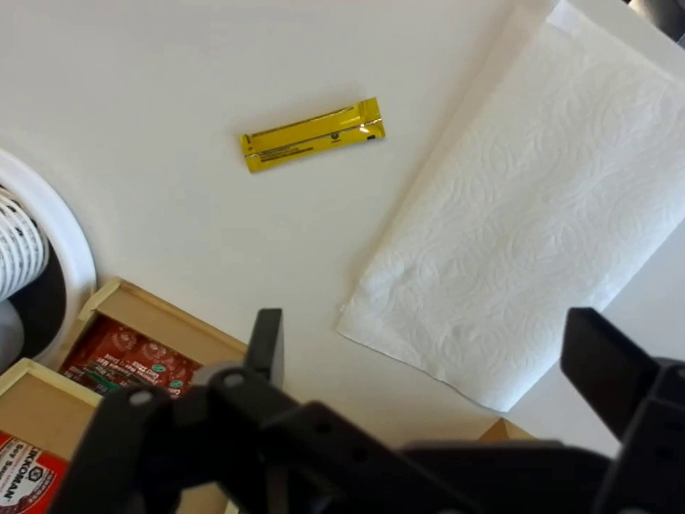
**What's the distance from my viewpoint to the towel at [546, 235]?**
about 0.40 m

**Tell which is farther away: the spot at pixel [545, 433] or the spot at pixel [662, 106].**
the spot at pixel [545, 433]

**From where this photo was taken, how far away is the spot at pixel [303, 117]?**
about 0.39 m

